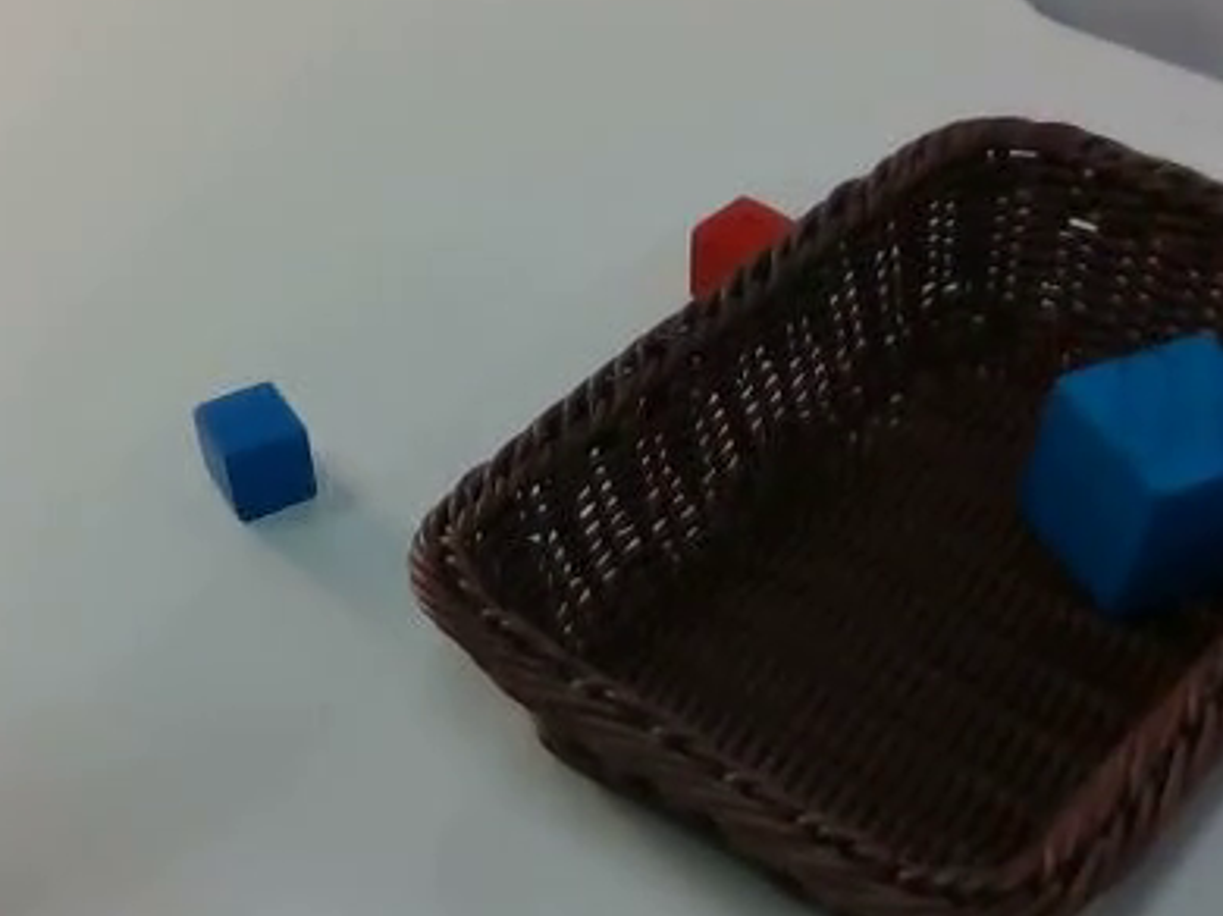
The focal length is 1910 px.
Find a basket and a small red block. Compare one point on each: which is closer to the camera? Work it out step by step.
Basket: at (754, 578), depth ≈ 55.4 cm
Small red block: at (713, 239), depth ≈ 65.4 cm
Depths: 55.4 < 65.4
Answer: basket
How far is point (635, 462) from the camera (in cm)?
53.5
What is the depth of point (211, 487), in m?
0.618
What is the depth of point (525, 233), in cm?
71.1
